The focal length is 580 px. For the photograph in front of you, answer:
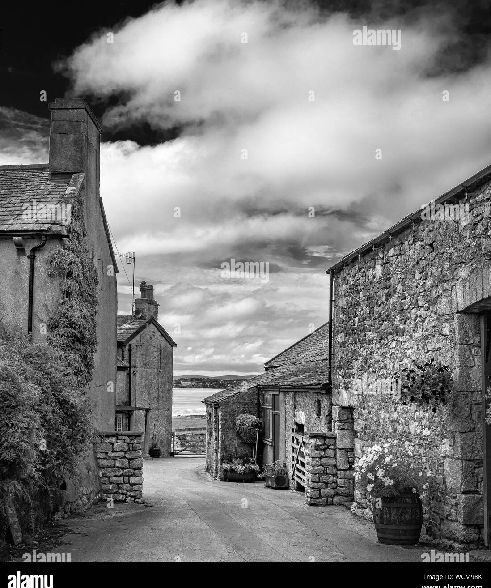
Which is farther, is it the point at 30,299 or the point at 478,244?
the point at 30,299

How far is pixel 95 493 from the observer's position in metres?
12.2

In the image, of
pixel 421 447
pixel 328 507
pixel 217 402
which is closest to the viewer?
pixel 421 447

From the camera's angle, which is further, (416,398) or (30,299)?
(30,299)

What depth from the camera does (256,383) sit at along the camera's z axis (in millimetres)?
23421

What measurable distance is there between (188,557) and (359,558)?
2.23 meters

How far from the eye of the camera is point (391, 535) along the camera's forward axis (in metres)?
8.16

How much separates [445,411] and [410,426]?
48.0 inches

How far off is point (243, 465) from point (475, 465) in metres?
15.4

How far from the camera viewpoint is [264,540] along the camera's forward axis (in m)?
8.70

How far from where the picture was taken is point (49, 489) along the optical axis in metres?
9.06

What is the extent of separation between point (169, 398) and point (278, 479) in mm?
17838

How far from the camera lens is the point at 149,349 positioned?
110 ft

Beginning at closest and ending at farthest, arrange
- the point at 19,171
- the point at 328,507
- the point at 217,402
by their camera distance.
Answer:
the point at 328,507 → the point at 19,171 → the point at 217,402

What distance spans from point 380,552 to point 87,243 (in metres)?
8.97

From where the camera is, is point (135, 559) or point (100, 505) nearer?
point (135, 559)

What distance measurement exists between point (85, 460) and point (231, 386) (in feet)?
48.9

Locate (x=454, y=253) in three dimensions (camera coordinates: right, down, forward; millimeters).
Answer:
(2886, -553, 7982)

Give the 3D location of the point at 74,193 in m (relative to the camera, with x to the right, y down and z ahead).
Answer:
(-3.78, -2.21, 12.70)

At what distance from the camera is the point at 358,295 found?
11690 millimetres

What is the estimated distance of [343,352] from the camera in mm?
12500

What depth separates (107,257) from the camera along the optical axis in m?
15.5

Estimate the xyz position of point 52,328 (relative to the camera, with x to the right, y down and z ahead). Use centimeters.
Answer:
(-383, 69, 1146)
